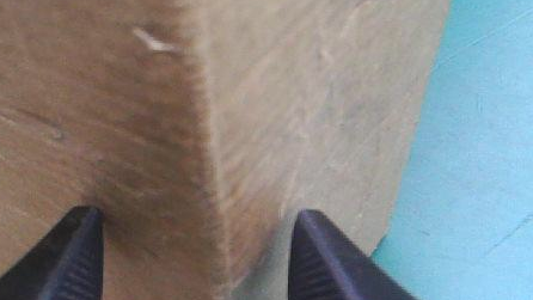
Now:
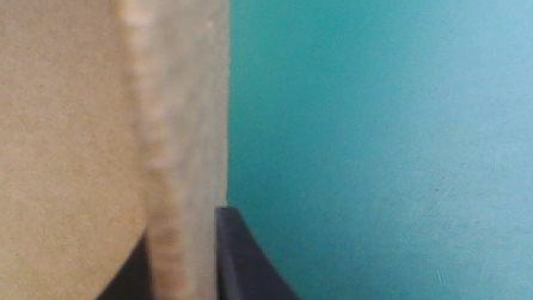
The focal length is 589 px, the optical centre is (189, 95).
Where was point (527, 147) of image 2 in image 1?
out of view
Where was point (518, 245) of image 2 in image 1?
out of view
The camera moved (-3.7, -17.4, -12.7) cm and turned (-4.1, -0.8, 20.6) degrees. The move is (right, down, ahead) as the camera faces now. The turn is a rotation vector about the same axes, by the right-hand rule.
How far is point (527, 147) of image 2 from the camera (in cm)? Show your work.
Match in image 1: out of view, so can't triangulate
Estimated depth ~ 38.3 cm
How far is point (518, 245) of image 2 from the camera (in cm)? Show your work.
Match in image 1: out of view, so can't triangulate
Estimated depth ~ 36.4 cm
